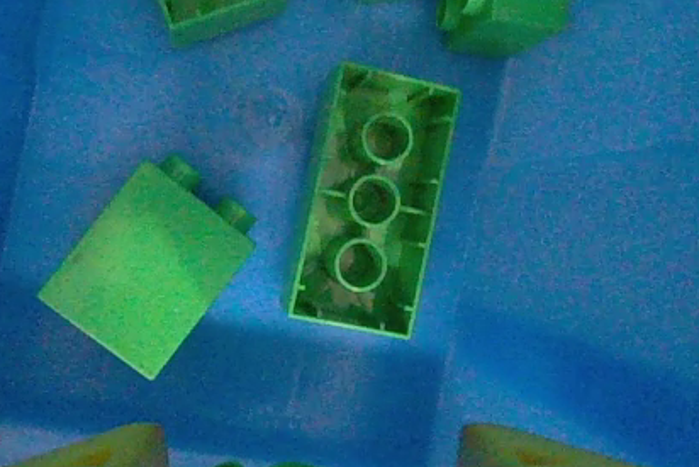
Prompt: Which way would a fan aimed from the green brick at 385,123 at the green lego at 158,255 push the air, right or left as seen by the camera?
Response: Left.

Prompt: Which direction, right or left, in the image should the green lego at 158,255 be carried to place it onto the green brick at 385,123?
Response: Right.

